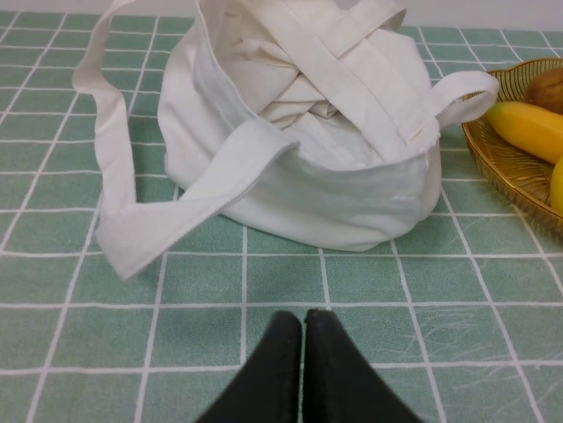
<question>Is it pixel (45, 295) or pixel (20, 101) that's closer to the camera?</question>
<answer>Pixel (45, 295)</answer>
<question>Is it pixel (363, 87) or pixel (315, 331) that's closer to the camera?</question>
<answer>Pixel (315, 331)</answer>
<question>Is it pixel (43, 138) or pixel (177, 370) that's closer to the camera?</question>
<answer>Pixel (177, 370)</answer>
<question>what is distance of pixel (399, 396) to the camera</question>
<answer>Approximately 25.3 centimeters</answer>
<question>Let me check the distance from pixel (315, 331) to pixel (20, 101).</question>
<answer>Approximately 40.5 centimeters</answer>
